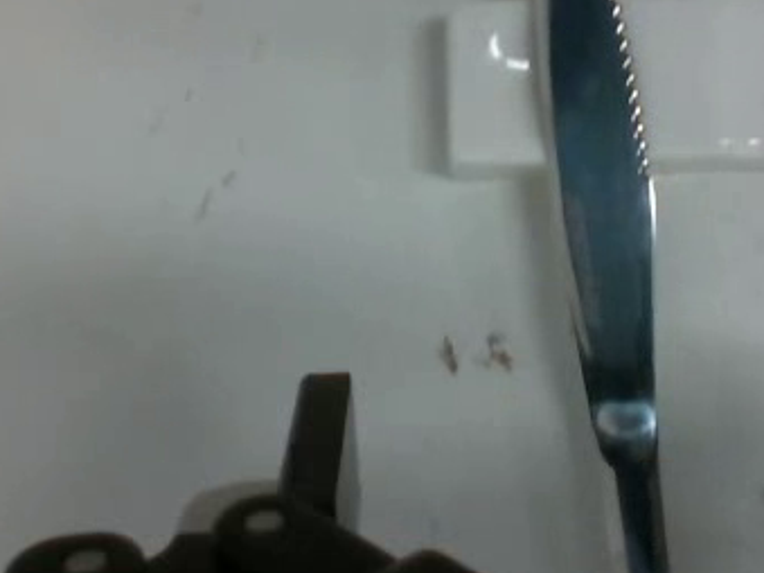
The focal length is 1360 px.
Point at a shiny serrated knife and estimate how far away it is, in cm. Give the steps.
Pixel: (580, 41)
Endpoints: (560, 210), (651, 196)
Size in the image = √((651 - 560)² + (210 - 196)²) = 92 px
Physical size ≈ 1.6 cm
Depth = focal length × physical size / size in the image = 1360 × 1.6 / 92 = 23.7 cm
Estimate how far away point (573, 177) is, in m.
0.242
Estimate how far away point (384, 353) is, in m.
0.261
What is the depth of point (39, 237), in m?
0.271
